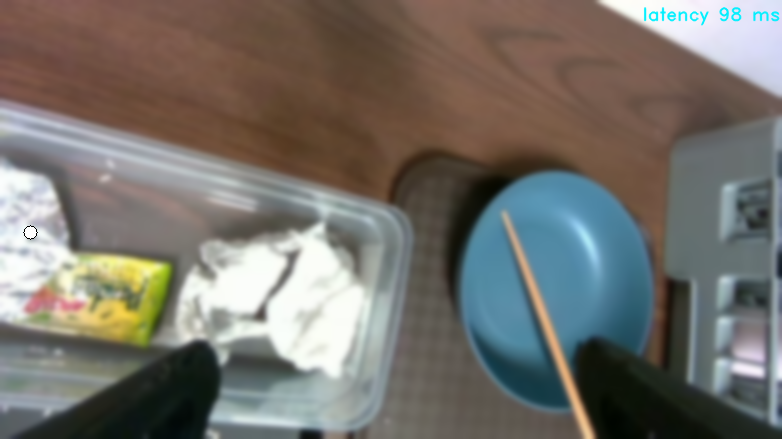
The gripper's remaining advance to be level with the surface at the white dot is 14.7 cm.
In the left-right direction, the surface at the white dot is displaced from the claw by 22.9 cm left.
